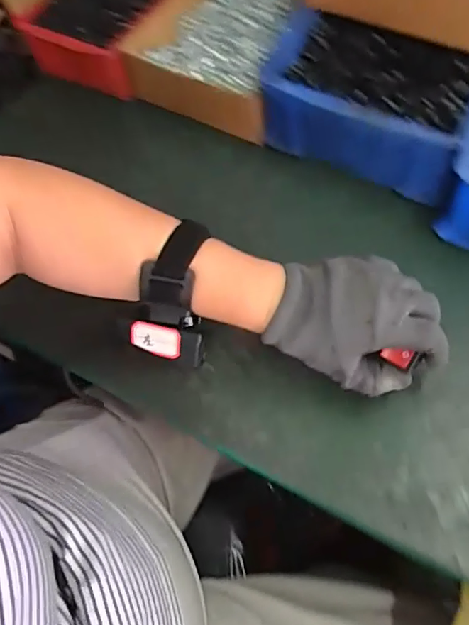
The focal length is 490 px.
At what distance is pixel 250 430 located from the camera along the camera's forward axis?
38.3 centimetres

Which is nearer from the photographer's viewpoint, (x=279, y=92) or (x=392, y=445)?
(x=392, y=445)

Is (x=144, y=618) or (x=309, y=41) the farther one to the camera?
(x=309, y=41)

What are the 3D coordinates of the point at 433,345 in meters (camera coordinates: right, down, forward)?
(0.141, 0.023, 0.327)

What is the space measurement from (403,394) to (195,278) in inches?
7.28

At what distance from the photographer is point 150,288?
344 mm

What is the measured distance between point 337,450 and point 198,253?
18.0 cm

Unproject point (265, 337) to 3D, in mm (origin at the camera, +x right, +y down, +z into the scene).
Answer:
(24, 19, 356)

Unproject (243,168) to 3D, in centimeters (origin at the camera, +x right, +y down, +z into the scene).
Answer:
(1.2, -14.9, 52.5)

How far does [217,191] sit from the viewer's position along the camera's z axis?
526 mm

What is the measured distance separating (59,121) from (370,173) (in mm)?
347

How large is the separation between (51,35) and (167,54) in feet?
0.379

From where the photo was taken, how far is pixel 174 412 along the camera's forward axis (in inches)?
15.87

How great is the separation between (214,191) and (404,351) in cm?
28.0

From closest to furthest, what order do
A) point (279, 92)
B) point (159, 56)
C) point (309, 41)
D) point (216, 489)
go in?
point (279, 92) < point (309, 41) < point (159, 56) < point (216, 489)

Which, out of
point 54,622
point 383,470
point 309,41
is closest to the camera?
point 54,622

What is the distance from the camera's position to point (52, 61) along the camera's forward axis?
58.0 centimetres

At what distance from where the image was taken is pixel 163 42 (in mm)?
586

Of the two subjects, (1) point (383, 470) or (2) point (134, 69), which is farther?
(2) point (134, 69)

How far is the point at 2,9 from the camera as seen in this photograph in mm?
825

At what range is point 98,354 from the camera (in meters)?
0.456

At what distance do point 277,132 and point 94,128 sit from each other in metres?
0.211

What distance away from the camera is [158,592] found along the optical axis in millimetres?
381
